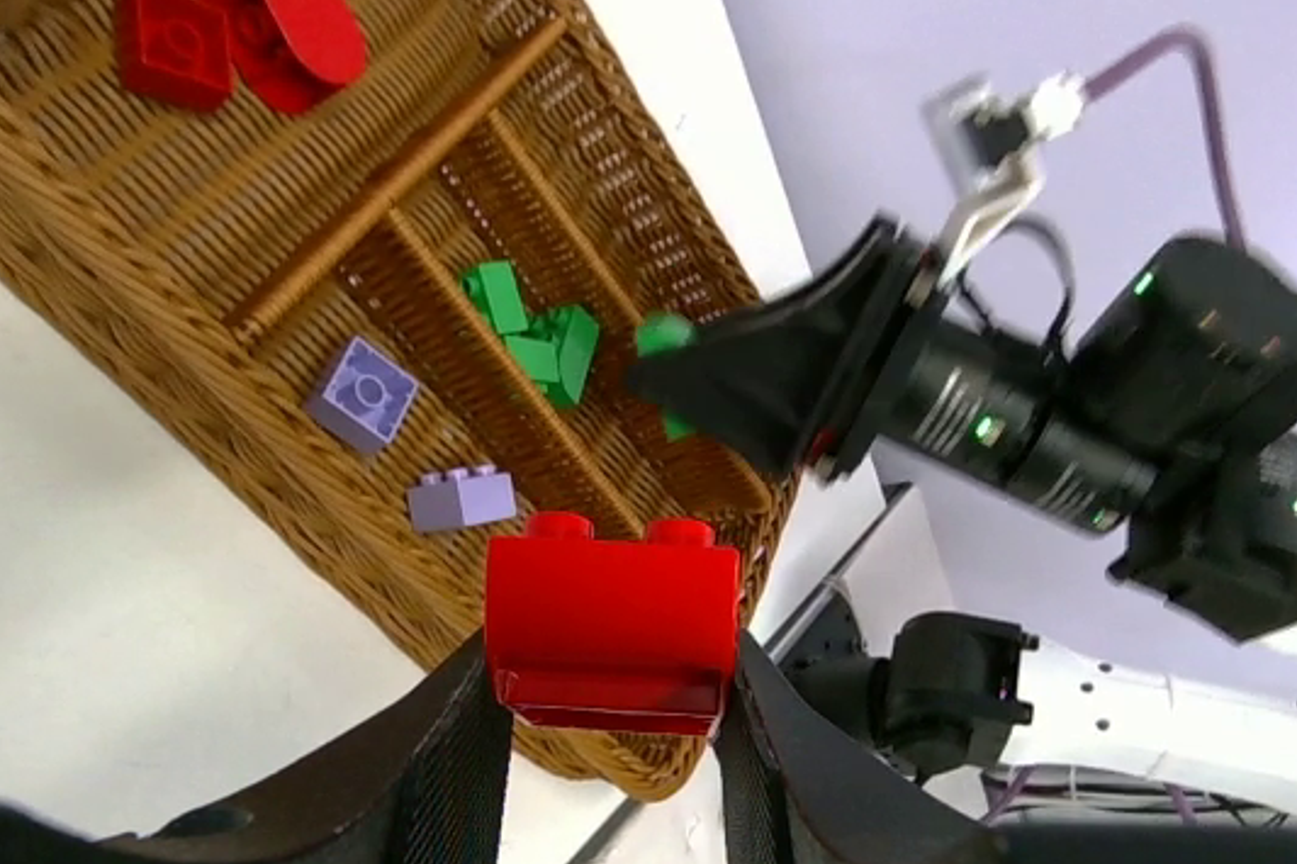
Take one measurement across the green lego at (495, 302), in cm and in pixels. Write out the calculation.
Actual size ≈ 3.2 cm
Edge pixels: (482, 263), (506, 334)
Size in the image = √((506 - 482)² + (334 - 263)²) = 75 px
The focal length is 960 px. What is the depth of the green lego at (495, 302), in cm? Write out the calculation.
Distance = focal length · actual size / size in the image = 960 · 3.2 / 75 = 41.0 cm
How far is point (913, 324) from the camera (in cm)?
32.5
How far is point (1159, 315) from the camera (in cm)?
28.9
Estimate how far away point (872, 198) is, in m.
0.754
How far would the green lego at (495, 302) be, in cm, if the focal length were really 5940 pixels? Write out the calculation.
Distance = focal length · actual size / size in the image = 5940 · 3.2 / 75 = 253.4 cm
